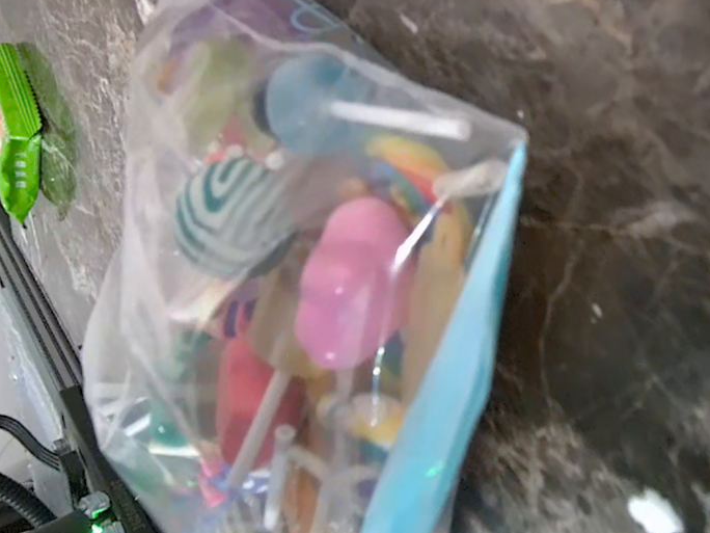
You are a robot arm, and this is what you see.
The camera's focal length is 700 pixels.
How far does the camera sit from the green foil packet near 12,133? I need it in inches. 16 inches
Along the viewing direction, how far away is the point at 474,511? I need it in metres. 0.14 metres
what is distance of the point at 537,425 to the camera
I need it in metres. 0.12 metres
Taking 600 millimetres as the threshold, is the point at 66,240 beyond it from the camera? no
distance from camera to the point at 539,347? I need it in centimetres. 11 centimetres
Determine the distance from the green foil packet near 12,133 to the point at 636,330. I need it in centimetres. 37 centimetres
